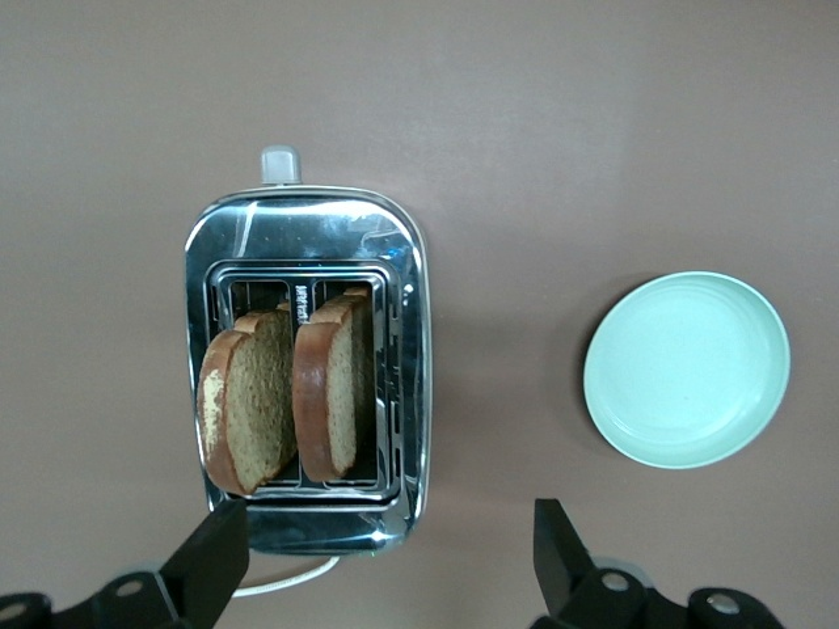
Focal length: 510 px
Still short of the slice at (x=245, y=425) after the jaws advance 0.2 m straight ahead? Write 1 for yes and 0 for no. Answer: 0
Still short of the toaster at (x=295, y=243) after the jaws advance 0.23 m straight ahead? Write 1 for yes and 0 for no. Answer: 0
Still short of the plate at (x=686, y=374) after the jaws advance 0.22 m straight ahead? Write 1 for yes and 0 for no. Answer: 1
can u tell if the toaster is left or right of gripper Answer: left
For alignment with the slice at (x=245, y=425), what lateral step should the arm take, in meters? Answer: left 0.09 m
